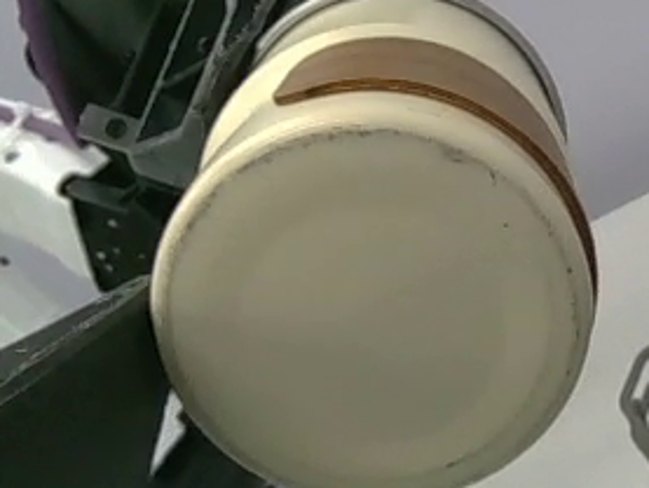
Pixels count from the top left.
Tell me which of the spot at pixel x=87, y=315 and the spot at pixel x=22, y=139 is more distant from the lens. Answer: spot at pixel x=22, y=139
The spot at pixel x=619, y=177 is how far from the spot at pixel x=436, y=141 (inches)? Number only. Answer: 33.5
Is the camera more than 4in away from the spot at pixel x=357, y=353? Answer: Yes
